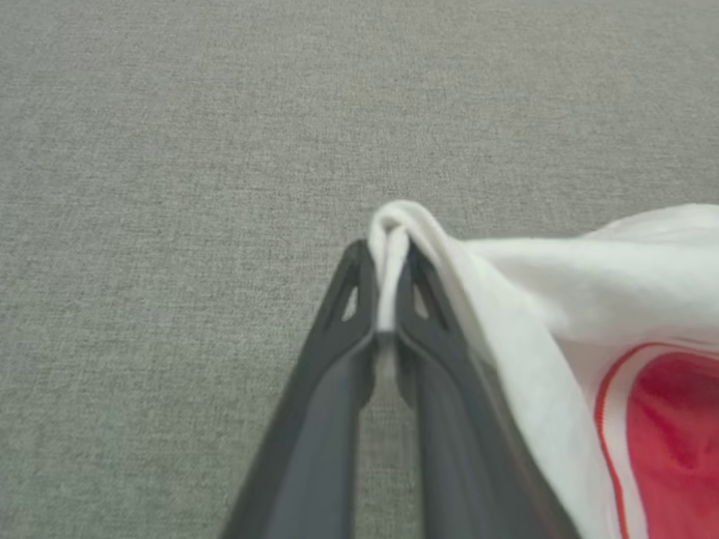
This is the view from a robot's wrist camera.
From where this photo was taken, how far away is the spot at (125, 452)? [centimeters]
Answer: 14.5 cm
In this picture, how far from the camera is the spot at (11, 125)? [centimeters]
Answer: 20.8 cm
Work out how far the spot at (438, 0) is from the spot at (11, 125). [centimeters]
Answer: 24.0 cm
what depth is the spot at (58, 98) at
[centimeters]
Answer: 21.9 cm
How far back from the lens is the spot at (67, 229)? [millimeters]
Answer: 179 mm
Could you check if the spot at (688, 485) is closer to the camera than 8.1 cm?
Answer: no
